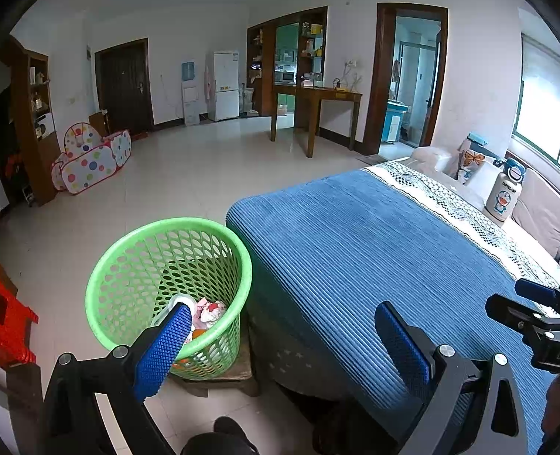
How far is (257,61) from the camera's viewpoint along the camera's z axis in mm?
3824

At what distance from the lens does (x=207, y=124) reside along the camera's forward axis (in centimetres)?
383.3

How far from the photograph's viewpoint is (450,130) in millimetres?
1580

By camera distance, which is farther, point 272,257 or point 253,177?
point 253,177

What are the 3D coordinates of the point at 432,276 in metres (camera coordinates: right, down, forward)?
(0.216, 0.067, 0.267)

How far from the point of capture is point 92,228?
140.1 centimetres

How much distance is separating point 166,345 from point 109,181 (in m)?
2.822

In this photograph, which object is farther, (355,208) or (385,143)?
(385,143)

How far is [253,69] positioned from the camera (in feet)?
12.934

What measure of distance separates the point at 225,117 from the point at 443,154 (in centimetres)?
387.4

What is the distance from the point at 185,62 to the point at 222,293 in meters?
4.664

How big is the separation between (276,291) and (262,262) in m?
0.044

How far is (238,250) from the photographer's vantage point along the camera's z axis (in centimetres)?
34.1

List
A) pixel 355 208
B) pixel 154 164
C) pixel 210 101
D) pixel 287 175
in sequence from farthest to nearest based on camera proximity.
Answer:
pixel 210 101 → pixel 154 164 → pixel 287 175 → pixel 355 208

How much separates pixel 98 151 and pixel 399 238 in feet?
9.636

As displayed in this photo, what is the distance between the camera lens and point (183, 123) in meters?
3.994

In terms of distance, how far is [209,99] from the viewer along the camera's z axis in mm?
3881

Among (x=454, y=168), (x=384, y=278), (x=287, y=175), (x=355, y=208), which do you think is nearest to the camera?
(x=384, y=278)

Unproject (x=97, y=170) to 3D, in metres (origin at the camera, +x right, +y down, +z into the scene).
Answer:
(-2.148, -0.717, 1.990)

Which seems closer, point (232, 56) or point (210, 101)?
point (232, 56)

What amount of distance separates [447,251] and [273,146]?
8.787 feet

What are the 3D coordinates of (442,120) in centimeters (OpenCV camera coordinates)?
(156.0, -106.2, 161.3)

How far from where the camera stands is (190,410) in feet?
1.910
